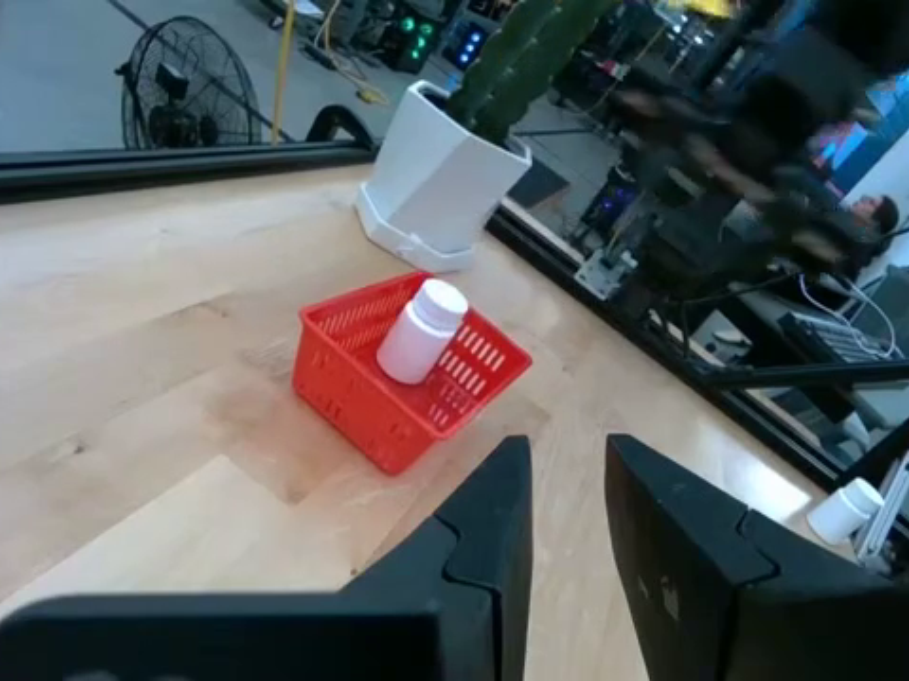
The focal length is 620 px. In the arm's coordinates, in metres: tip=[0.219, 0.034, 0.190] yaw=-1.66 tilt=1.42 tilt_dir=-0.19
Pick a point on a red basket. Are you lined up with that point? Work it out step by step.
Red basket: pixel (391, 415)
Where the gripper would land if it went straight down: below the picture
Gap right in the picture: about 0.012 m
Gap up in the picture: about 0.199 m
Picture right, in the arm's axes = (cos(yaw), sin(yaw)) = (cos(-1.66), sin(-1.66)) = (-0.089, -0.996)
Picture up, in the arm's axes = (-sin(yaw), cos(yaw)) = (0.996, -0.089)
Move = gap right * picture right + gap up * picture up = 0.012 * (-0.089, -0.996) + 0.199 * (0.996, -0.089) = (0.197, -0.030) m
Target = tip + move = (0.219, 0.034) + (0.197, -0.030) = (0.416, 0.004) m
Distance to move = sqrt(0.197^2 + (-0.030)^2) = 0.199 m
Lined up (within 0.02 m)? 0.199 >= 0.02, so no
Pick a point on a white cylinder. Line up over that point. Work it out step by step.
White cylinder: pixel (423, 330)
Where the gripper would land if it went straight down: below the picture
Gap right in the picture: about 0.015 m
Gap up in the picture: about 0.280 m
Picture right, in the arm's axes = (cos(yaw), sin(yaw)) = (cos(-1.66), sin(-1.66)) = (-0.089, -0.996)
Picture up, in the arm's axes = (-sin(yaw), cos(yaw)) = (0.996, -0.089)
Move = gap right * picture right + gap up * picture up = 0.015 * (-0.089, -0.996) + 0.280 * (0.996, -0.089) = (0.278, -0.040) m
Target = tip + move = (0.219, 0.034) + (0.278, -0.040) = (0.497, -0.006) m
Distance to move = sqrt(0.278^2 + (-0.040)^2) = 0.281 m
Lined up already (within 0.02 m)? 0.281 >= 0.02, so no
